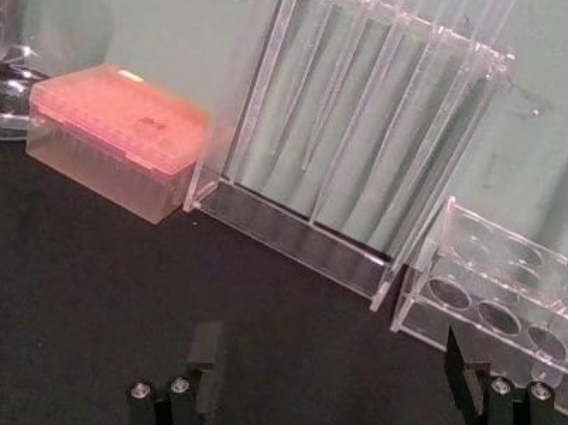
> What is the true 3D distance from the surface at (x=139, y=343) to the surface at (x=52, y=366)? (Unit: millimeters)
~42 mm
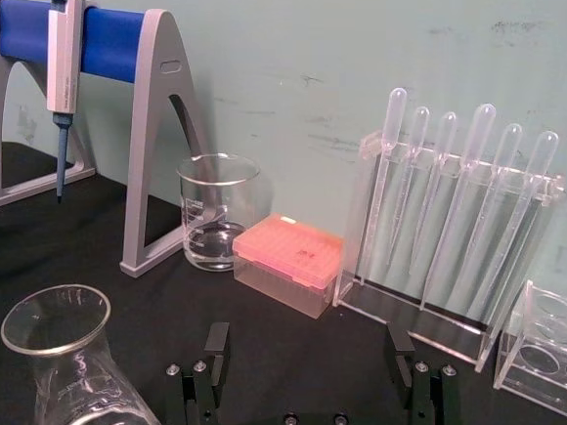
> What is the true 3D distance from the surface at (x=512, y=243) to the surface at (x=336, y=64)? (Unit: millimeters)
~241 mm
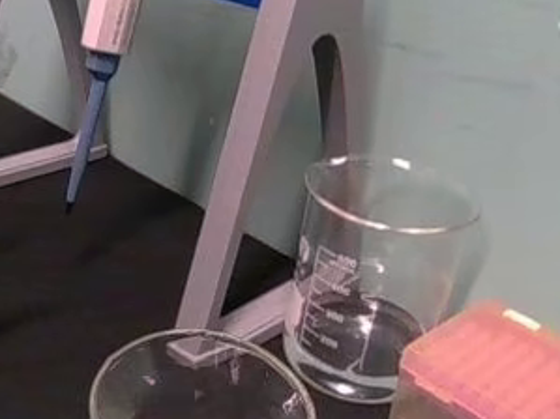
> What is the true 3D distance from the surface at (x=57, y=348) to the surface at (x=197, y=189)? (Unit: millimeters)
~226 mm
